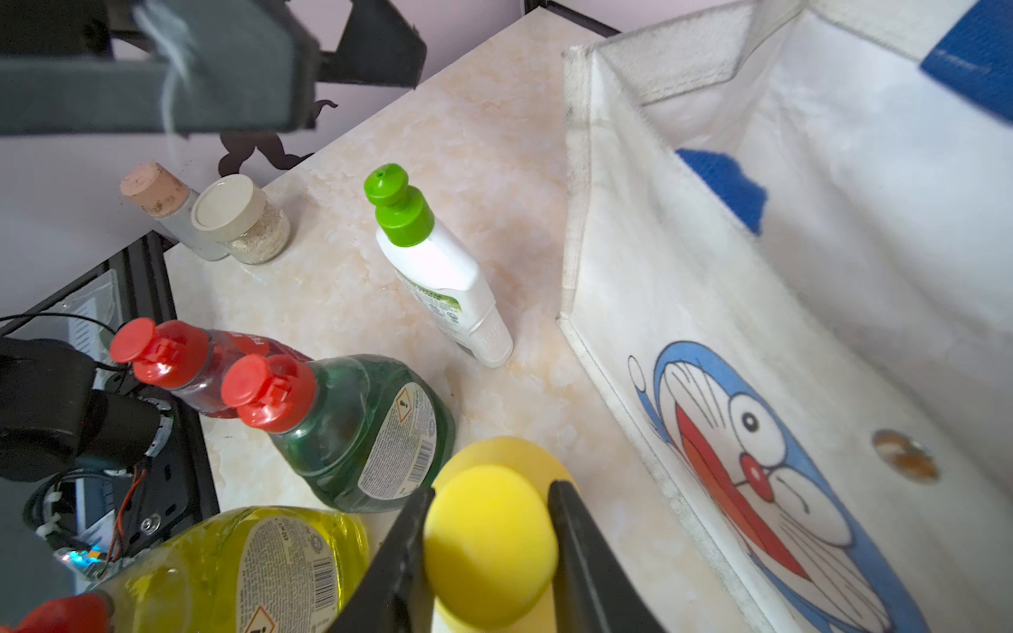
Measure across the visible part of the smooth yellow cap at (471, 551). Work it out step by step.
Actual size ≈ 2.7 cm
Opposite edges: (424, 565), (552, 528)
Size in pixels = √((552 - 424)² + (565 - 528)²) = 133 px
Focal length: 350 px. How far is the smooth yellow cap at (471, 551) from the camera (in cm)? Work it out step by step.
Depth = focal length × actual size / size in pixels = 350 × 2.7 / 133 = 7.1 cm
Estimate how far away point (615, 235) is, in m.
0.19
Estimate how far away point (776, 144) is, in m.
0.22
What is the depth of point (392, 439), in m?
0.22
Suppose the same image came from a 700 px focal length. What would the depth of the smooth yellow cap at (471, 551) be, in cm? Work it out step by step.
Depth = focal length × actual size / size in pixels = 700 × 2.7 / 133 = 14.2 cm
